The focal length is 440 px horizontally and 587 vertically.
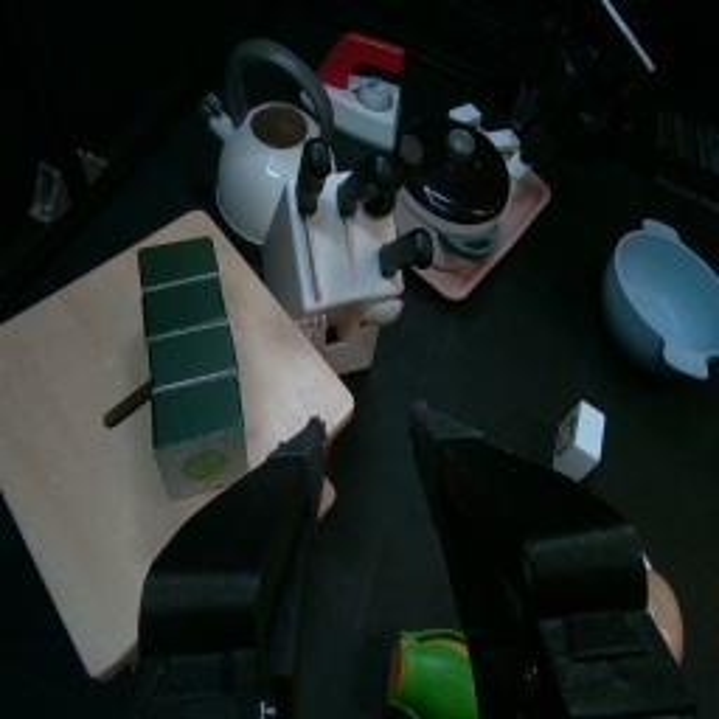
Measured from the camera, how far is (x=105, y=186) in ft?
1.478

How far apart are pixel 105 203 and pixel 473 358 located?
0.392 m

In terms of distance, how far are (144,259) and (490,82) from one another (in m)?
0.565

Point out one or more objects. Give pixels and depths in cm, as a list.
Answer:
- green block (192, 360): 23.6 cm
- blue bowl (667, 296): 48.8 cm

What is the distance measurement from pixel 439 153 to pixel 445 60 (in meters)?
0.281

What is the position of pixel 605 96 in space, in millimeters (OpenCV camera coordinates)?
(237, -193, 422)

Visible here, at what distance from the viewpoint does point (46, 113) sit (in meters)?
0.395

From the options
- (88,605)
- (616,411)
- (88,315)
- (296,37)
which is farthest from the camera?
(296,37)

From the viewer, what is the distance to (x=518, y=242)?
20.24 inches

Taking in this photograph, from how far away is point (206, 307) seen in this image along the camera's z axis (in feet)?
0.834

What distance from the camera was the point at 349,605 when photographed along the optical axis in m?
0.317

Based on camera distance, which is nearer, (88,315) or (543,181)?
(88,315)

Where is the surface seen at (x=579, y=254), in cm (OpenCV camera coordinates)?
(26.1, -9.7, 52.1)

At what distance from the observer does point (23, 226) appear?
0.409 metres

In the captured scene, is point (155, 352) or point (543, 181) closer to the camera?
point (155, 352)

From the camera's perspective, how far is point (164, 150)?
49.6cm

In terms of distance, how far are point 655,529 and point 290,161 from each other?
1.326ft

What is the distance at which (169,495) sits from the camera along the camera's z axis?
0.789 ft
